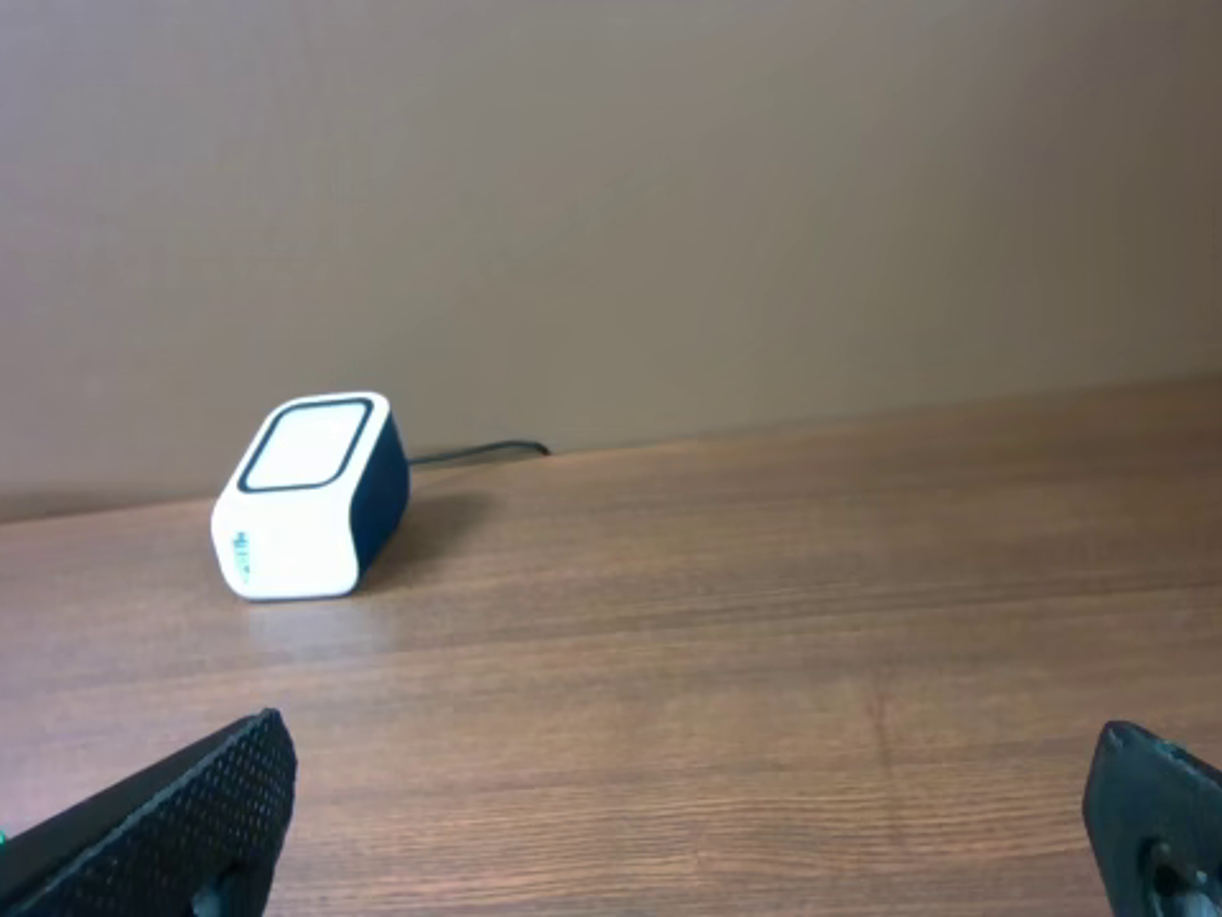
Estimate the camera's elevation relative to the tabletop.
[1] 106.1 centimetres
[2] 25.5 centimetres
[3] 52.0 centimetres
2

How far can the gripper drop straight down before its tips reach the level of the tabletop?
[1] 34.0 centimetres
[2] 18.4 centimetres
2

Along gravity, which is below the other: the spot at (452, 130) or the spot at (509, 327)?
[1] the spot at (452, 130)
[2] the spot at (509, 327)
2

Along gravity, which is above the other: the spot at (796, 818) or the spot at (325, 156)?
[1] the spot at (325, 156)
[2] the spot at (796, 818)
1

